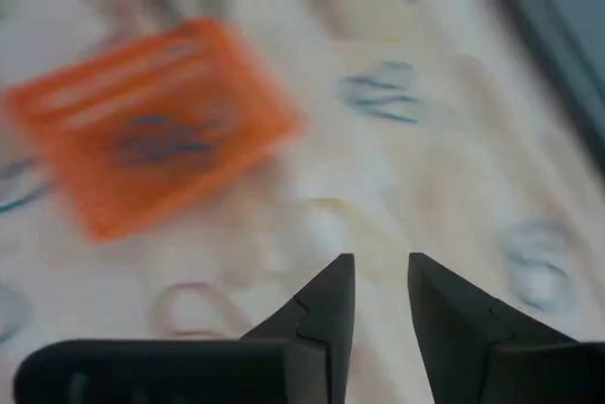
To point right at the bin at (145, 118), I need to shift 17.6 centimetres left and 1.8 centimetres up.
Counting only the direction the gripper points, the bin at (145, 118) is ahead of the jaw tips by 20.3 centimetres.
